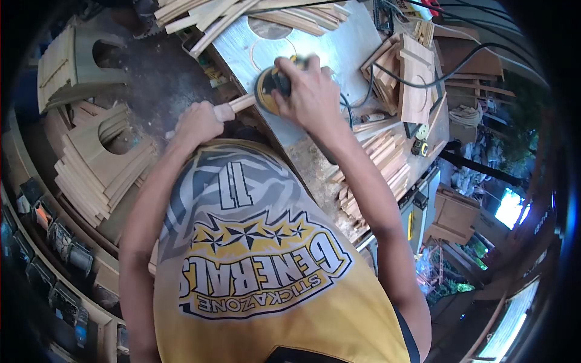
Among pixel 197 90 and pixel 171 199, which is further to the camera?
pixel 197 90

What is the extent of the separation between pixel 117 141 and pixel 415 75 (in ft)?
5.078

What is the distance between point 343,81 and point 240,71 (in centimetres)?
27.7

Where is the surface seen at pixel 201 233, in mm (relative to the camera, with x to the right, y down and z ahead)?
(-111, 58, 232)

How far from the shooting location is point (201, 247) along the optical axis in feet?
0.703

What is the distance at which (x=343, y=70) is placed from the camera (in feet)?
1.367

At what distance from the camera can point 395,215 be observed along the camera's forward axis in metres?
0.297

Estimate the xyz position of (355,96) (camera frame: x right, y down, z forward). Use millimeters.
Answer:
(211, -273, 461)

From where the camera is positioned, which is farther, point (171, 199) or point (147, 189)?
point (171, 199)

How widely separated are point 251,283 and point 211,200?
6.51 inches

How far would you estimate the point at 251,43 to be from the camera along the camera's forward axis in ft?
1.037

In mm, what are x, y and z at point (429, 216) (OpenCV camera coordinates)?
(1051, 184, 1032)

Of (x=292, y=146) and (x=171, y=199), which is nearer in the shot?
(x=171, y=199)

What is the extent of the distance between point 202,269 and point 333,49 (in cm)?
55.4

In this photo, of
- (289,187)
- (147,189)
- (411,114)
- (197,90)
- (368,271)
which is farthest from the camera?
(197,90)

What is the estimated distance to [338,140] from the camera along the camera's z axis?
264mm

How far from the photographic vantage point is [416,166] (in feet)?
2.421

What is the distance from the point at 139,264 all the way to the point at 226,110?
13.16 inches

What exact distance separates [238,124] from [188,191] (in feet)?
2.571

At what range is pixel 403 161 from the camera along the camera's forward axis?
0.565 m

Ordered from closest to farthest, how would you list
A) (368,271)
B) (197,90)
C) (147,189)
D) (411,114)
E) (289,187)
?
1. (368,271)
2. (147,189)
3. (289,187)
4. (411,114)
5. (197,90)

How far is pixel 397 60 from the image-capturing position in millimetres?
344

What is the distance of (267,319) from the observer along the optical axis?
0.493ft
